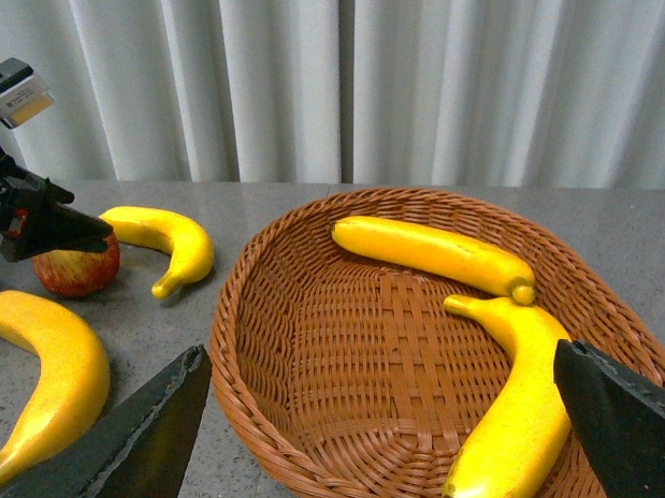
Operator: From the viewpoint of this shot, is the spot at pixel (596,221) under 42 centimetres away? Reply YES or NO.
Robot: NO
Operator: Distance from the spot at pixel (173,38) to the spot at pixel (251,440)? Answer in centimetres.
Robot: roughly 55.3 centimetres
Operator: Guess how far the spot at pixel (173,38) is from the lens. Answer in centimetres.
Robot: The spot at pixel (173,38) sits about 56.5 centimetres away.
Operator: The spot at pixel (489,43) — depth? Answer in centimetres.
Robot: 57.4 centimetres.
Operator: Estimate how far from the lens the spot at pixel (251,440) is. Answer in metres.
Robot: The camera is 0.185 metres from the spot at pixel (251,440).
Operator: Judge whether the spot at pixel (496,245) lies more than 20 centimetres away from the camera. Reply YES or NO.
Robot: YES
